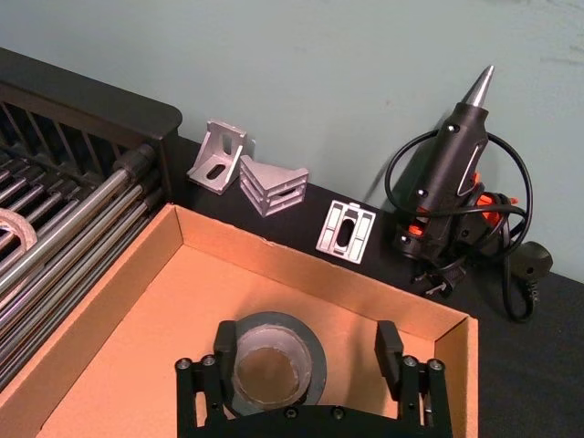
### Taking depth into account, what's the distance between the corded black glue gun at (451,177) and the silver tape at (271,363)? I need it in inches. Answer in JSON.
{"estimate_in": 6.1}

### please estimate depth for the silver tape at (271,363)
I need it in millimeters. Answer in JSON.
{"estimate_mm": 213}

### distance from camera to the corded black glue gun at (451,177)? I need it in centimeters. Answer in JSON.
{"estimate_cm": 21.8}

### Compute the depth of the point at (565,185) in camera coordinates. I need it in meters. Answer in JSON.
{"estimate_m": 0.243}

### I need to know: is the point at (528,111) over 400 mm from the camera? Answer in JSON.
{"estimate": false}

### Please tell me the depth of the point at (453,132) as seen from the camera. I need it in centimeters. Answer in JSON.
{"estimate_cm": 21.5}

